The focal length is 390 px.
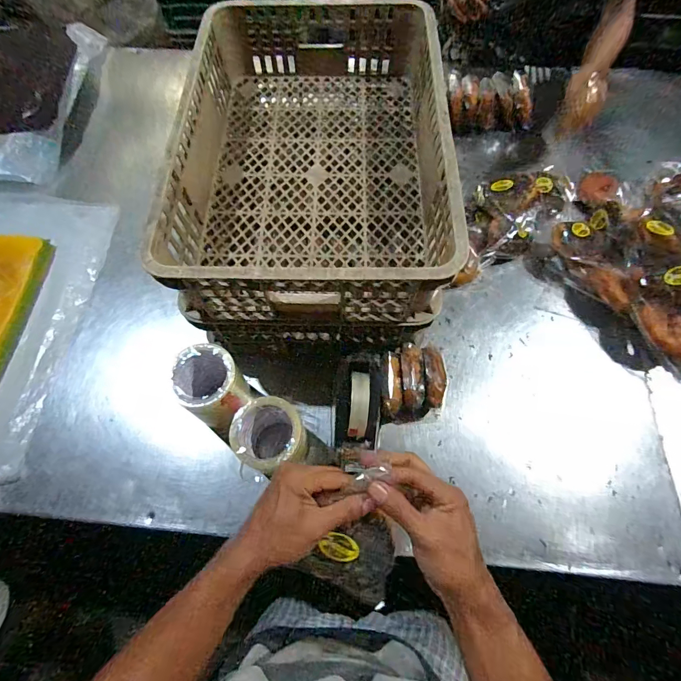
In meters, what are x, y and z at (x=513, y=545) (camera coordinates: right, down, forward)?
(0.262, 0.310, 0.592)

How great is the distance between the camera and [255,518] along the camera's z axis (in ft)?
1.168

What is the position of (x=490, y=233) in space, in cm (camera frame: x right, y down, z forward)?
(29.4, -21.0, 75.7)

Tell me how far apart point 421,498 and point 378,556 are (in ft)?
0.272

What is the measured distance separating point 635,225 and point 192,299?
2.579 ft

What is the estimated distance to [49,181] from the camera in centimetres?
88.9

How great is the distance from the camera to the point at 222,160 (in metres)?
0.721

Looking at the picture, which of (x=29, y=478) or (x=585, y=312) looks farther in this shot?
(x=585, y=312)

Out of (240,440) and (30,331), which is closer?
(240,440)

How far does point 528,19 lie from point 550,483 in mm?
1161

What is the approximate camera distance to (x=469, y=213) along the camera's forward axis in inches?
31.22

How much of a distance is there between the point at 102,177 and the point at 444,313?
0.868 m

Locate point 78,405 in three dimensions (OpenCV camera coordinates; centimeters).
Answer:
(-46.4, 11.4, 67.8)

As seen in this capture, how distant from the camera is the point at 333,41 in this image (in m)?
0.782

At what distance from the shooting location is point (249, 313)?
1.936ft

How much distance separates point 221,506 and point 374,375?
0.323 meters

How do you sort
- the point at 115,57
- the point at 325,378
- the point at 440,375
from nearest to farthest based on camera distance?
1. the point at 440,375
2. the point at 325,378
3. the point at 115,57

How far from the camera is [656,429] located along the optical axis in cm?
66.6

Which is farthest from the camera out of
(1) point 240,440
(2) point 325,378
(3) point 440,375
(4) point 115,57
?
(4) point 115,57

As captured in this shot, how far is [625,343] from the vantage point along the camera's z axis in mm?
709

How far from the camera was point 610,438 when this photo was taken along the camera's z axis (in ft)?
2.135

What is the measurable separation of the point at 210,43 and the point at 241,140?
0.160m
